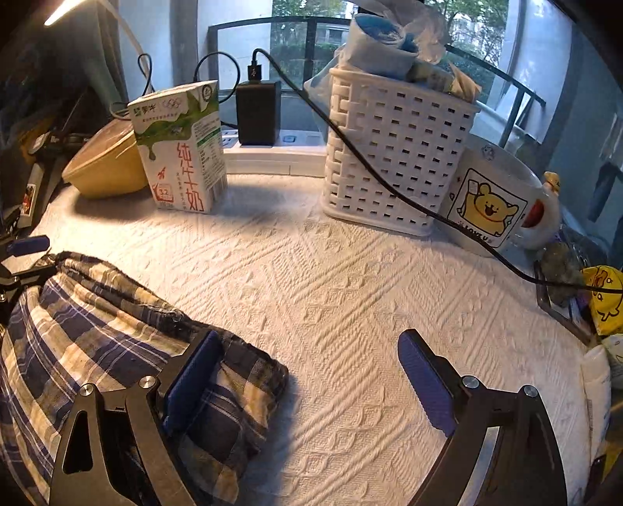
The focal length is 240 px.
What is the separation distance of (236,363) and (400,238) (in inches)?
5.69

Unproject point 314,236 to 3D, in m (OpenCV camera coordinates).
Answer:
(0.005, -0.021, 0.173)

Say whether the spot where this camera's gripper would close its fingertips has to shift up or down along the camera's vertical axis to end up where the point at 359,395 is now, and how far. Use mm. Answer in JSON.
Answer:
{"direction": "down", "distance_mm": 28}

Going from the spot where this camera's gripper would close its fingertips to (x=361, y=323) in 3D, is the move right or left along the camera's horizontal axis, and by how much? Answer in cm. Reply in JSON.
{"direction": "right", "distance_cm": 2.9}

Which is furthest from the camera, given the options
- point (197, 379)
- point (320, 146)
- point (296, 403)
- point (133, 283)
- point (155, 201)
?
point (320, 146)

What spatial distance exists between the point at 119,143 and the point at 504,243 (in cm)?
33.4

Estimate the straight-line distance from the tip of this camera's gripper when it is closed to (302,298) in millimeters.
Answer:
21

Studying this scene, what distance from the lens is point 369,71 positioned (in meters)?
0.10

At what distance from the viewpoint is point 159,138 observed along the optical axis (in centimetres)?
13.3

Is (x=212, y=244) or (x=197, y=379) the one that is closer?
(x=197, y=379)

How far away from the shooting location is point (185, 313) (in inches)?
5.03

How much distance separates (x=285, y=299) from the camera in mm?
139

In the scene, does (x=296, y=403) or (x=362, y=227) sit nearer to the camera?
(x=296, y=403)

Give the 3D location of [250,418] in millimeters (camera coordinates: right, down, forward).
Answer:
(-25, 66, 87)

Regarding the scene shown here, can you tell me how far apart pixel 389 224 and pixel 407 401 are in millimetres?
125

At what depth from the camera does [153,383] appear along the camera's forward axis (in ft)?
0.21

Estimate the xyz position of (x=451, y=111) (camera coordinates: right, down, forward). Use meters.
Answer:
(0.083, -0.090, 0.099)

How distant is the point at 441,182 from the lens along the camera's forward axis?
138mm

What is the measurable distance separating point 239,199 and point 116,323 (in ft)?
0.46

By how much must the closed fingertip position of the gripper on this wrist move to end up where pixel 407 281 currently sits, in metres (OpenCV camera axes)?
(0.065, -0.026, 0.021)

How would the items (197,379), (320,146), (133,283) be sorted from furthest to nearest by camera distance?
(320,146)
(133,283)
(197,379)

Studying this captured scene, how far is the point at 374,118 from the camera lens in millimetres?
118

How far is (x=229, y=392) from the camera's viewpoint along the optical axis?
9.1 centimetres

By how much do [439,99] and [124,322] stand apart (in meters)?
0.23

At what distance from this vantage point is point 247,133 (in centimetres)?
20.4

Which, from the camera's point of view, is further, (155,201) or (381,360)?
(155,201)

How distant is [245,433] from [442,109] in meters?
0.19
